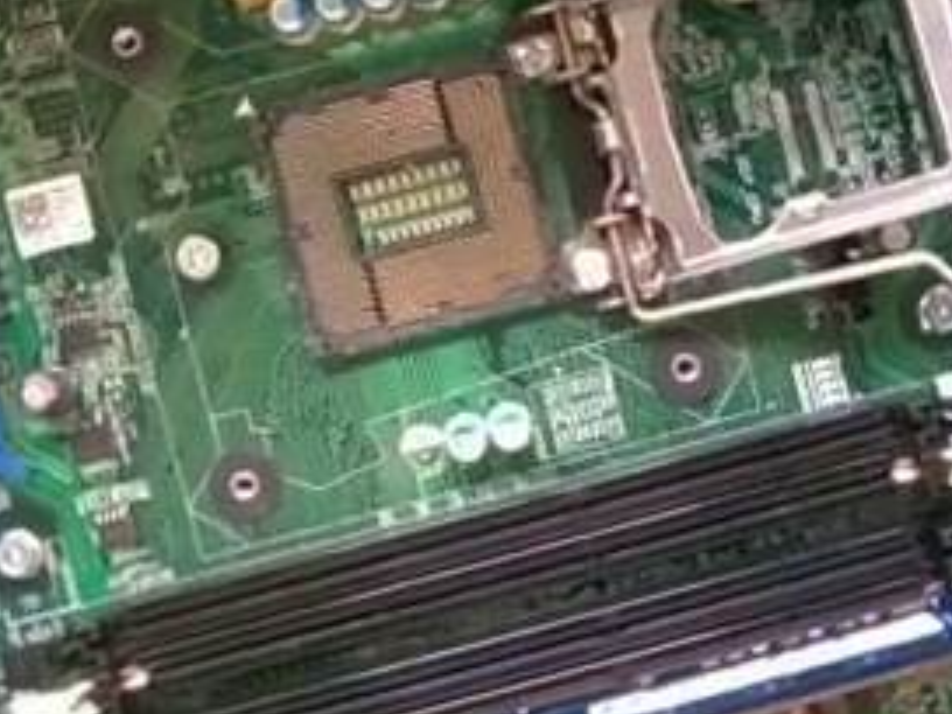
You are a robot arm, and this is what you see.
Question: In terms of width, is the chip socket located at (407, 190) smaller than 0.02 m?
[A] No
[B] Yes
Answer: A

Question: Would the motherboard located at (197, 120) need to be nudged right or left to be horizontally centred in the image?
[A] right
[B] left
Answer: A

Question: The chip socket is the target. Which way does the motherboard located at (197, 120) have to move in the image to reach it, right or left?
[A] left
[B] right
Answer: B

